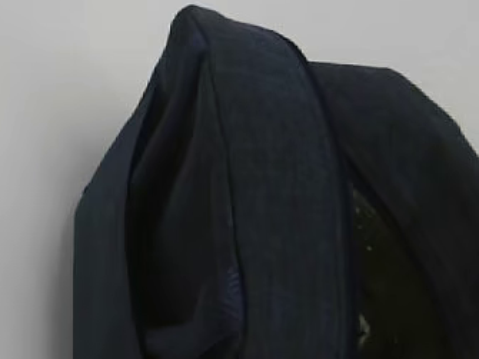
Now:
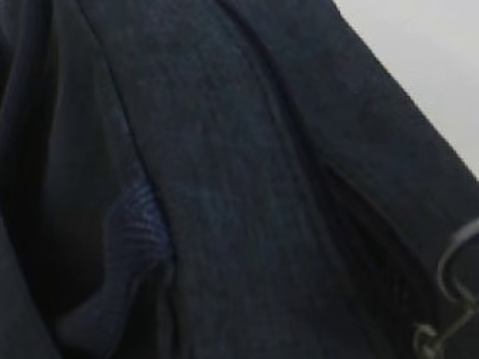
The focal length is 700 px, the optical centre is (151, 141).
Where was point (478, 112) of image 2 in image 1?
out of view
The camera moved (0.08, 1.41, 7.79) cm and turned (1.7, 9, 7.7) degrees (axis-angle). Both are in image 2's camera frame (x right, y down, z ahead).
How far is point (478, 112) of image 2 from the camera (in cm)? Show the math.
Match in image 1: out of view, so can't triangulate
Depth by eye ~ 50.3 cm
